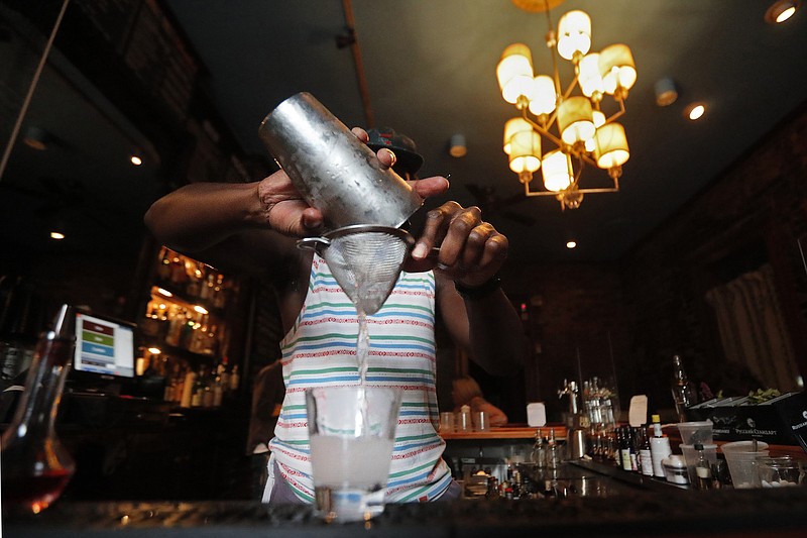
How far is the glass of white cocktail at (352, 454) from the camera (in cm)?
46.9
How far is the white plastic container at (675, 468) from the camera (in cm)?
180.0
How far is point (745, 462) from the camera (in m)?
1.508
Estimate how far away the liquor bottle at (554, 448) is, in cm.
286.5
